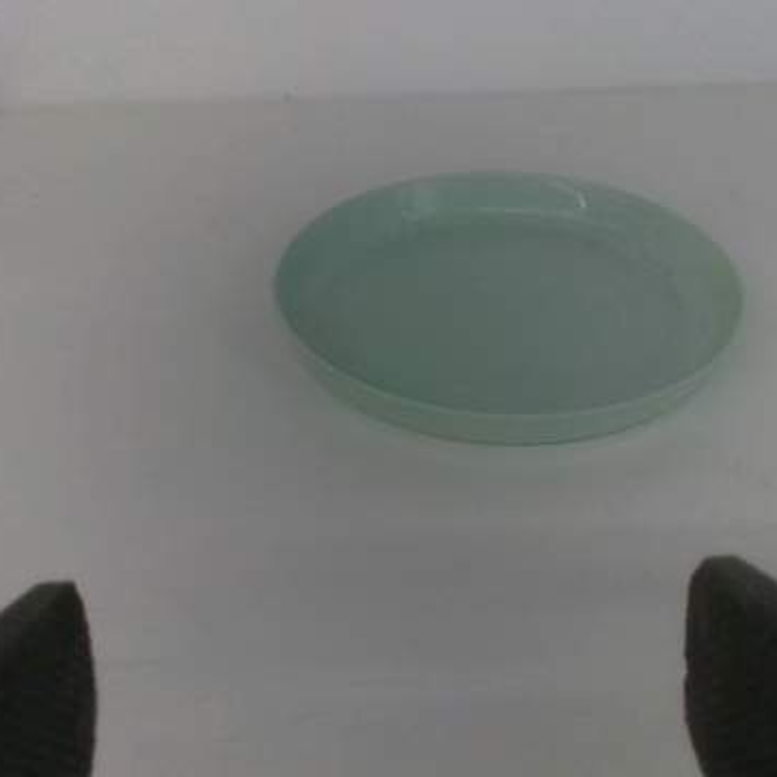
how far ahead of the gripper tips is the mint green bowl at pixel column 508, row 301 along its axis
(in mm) Close to 301 mm.
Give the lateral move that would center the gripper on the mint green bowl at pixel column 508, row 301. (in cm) Approximately 5.7 cm right.
